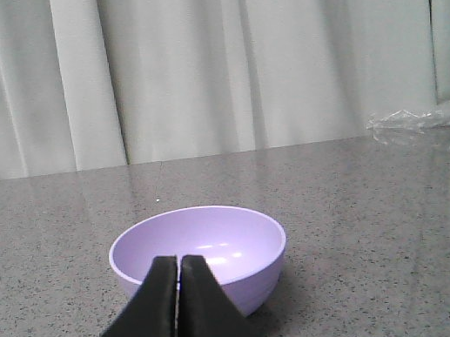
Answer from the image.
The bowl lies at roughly 37.0 centimetres from the camera.
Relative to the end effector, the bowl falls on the right.
